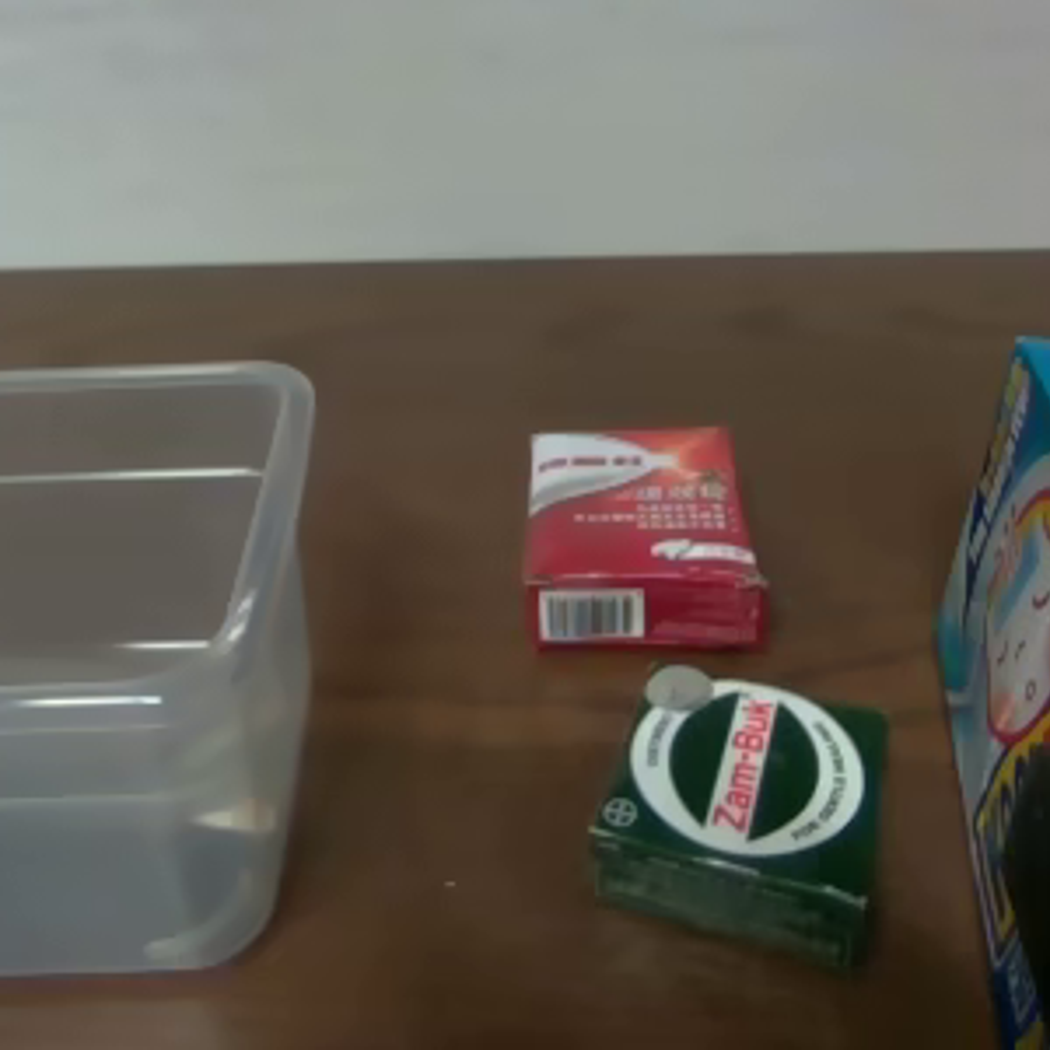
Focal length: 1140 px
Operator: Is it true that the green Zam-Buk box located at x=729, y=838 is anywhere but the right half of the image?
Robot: No.
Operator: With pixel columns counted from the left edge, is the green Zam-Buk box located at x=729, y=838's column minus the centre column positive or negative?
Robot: Positive.
